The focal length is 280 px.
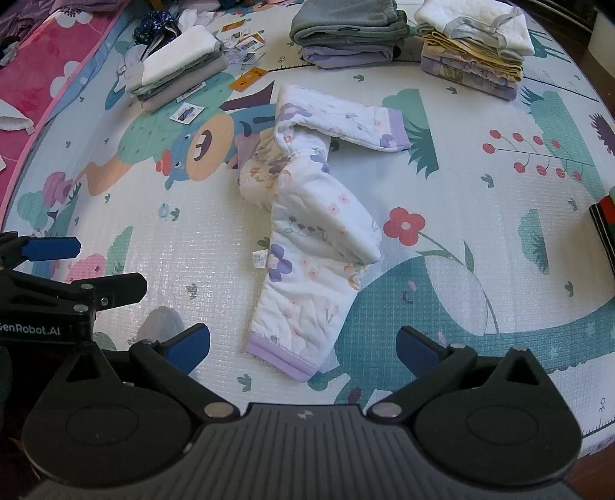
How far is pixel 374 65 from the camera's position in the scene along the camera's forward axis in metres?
0.50

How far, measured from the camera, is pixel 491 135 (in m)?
0.39

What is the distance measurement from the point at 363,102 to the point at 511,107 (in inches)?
12.68

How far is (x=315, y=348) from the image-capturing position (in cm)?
34.4

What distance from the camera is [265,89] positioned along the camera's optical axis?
0.54m

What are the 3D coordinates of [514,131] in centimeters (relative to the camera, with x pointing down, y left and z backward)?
(-24.2, -40.4, -38.4)

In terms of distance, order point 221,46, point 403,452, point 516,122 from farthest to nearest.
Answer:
point 221,46, point 516,122, point 403,452

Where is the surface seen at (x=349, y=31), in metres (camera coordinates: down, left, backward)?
(-0.443, -0.097, -0.417)

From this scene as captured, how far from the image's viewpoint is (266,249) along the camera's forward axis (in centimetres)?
41.6

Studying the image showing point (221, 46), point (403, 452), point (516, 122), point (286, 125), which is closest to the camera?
point (403, 452)

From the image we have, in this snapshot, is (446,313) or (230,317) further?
(230,317)

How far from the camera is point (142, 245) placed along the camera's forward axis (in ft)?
1.57

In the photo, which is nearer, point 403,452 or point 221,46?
point 403,452

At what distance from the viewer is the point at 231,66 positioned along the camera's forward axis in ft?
1.98

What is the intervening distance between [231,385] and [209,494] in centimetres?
36.8

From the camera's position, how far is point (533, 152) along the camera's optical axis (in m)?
0.36

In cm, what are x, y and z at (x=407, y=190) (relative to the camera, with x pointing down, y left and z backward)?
(-10.2, -16.1, -39.5)

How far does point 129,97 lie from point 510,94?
1.05m

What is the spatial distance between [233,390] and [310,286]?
0.596ft

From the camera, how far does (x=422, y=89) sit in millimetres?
451

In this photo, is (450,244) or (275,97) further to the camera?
(275,97)

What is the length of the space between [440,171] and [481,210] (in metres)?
0.09

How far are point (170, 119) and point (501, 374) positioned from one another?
74.6 cm
